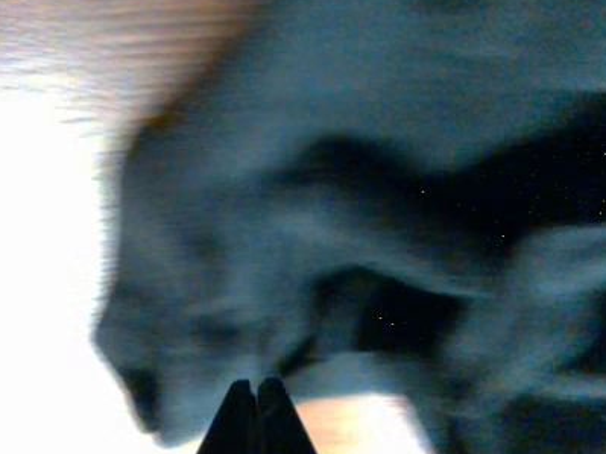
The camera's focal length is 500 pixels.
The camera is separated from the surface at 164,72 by 8 centimeters.
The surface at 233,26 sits 7 centimeters from the camera.
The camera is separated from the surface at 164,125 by 8 centimeters.
